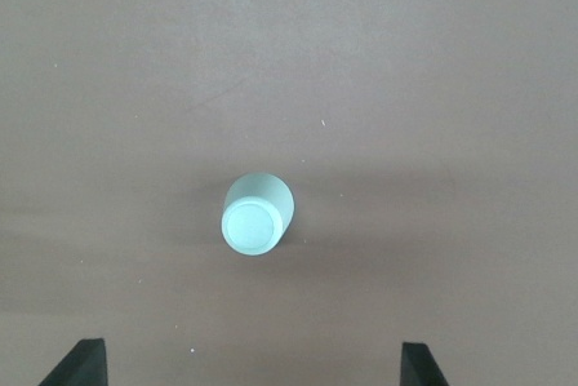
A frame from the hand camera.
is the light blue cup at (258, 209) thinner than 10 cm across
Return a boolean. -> True
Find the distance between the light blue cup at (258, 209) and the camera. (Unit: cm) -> 45.6 cm
